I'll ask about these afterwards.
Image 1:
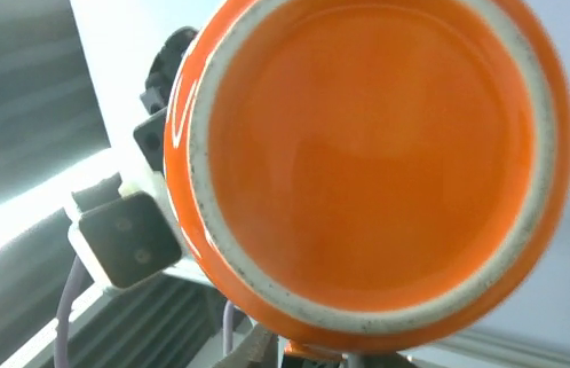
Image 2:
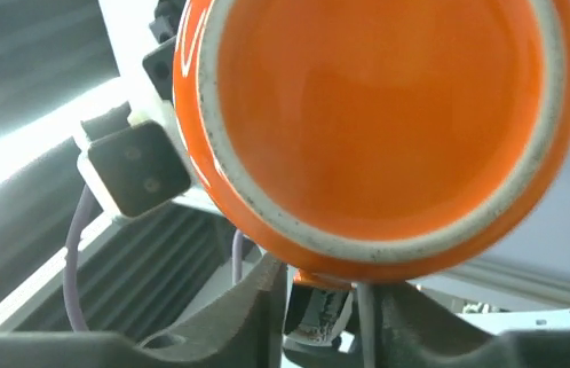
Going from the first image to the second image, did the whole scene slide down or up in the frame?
up

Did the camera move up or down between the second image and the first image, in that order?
up

